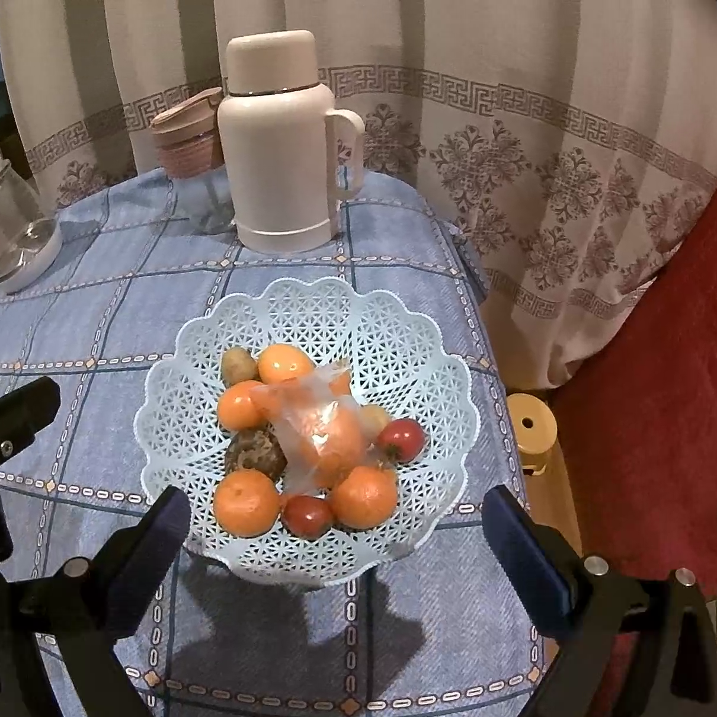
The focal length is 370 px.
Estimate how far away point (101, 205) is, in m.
0.451
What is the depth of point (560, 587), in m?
0.062
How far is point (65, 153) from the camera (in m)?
0.409
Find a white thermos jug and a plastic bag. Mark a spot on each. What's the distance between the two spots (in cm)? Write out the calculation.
White thermos jug: at (278, 121), depth ≈ 26.3 cm
Plastic bag: at (311, 410), depth ≈ 21.7 cm
Offset across the image ≈ 25.6 cm
Depth offset = 26.3 − 21.7 = 4.6 cm
Total distance = √(offset across the image² + depth offset²) = √(25.6² + 4.6²) = 26.0 cm
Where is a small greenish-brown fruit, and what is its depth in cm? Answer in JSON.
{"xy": [239, 367], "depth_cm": 25.8}
